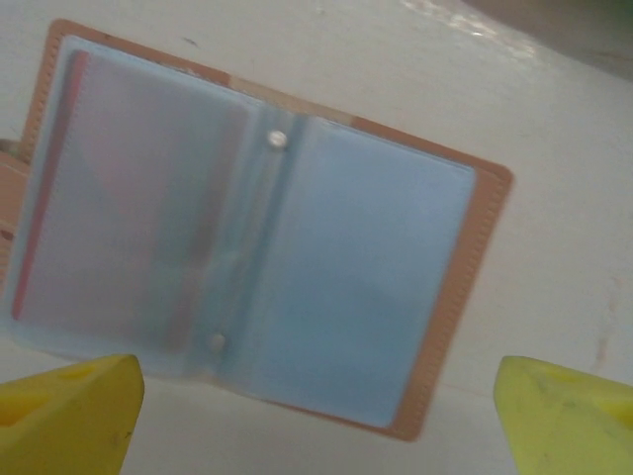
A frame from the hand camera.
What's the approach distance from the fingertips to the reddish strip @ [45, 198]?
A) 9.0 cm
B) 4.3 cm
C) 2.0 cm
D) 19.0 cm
B) 4.3 cm
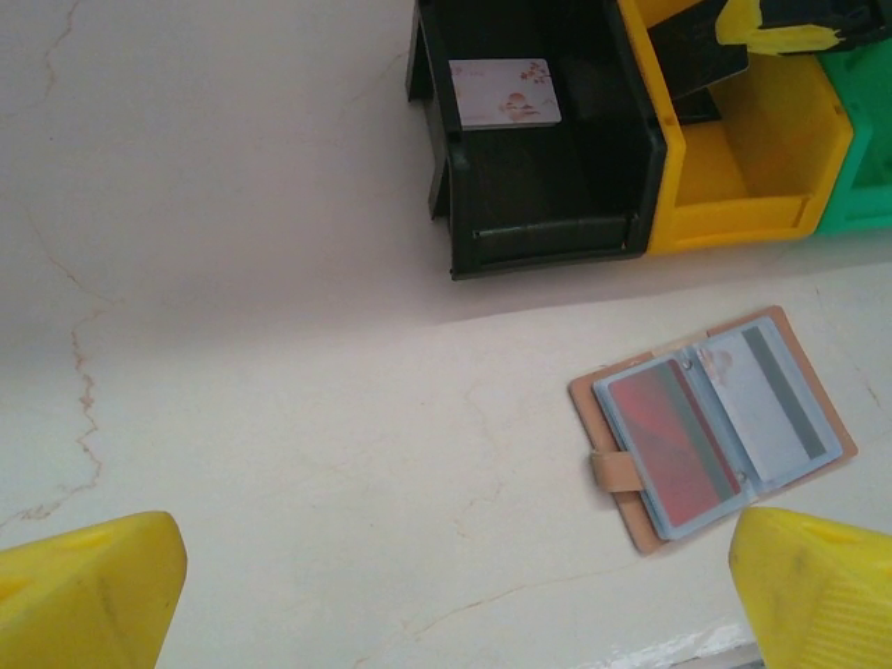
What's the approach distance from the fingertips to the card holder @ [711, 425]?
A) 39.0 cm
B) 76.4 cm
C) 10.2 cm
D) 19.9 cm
D) 19.9 cm
